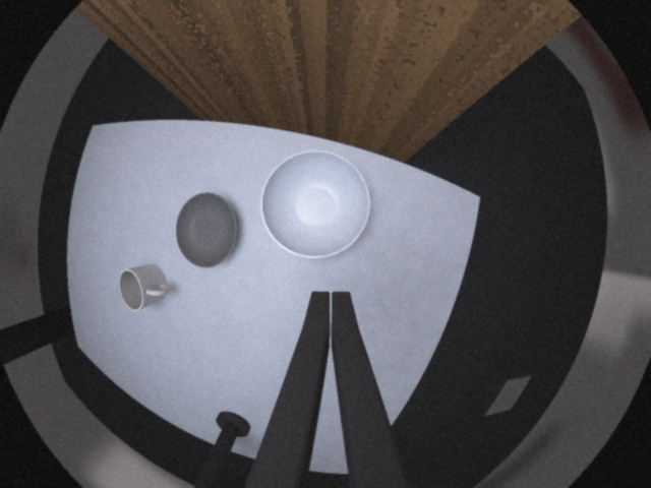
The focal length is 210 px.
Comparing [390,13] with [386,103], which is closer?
[390,13]

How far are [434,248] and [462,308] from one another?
45.91 inches

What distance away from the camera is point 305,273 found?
355 millimetres

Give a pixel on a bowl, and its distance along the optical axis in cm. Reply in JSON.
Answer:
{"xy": [314, 203], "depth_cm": 34.5}

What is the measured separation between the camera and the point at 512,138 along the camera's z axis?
1114mm

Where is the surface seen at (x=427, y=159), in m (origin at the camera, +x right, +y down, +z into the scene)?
(0.620, -0.515, 1.127)

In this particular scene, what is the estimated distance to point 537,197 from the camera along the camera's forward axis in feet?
3.74

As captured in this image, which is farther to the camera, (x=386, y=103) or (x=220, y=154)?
(x=386, y=103)

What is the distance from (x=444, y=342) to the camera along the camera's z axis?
3.900 ft

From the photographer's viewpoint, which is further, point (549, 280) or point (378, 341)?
point (549, 280)

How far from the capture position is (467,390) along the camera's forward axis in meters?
1.22

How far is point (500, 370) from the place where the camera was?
1.09 meters

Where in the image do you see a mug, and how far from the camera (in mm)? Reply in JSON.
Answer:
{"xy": [148, 282], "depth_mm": 299}

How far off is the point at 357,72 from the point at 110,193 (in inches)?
29.27

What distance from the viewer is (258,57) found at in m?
0.45

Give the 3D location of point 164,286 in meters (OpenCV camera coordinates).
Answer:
(-0.318, 0.083, 0.333)

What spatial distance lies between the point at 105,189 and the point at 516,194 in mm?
2203

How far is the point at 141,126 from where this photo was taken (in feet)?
1.10

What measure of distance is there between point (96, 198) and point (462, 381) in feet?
7.55
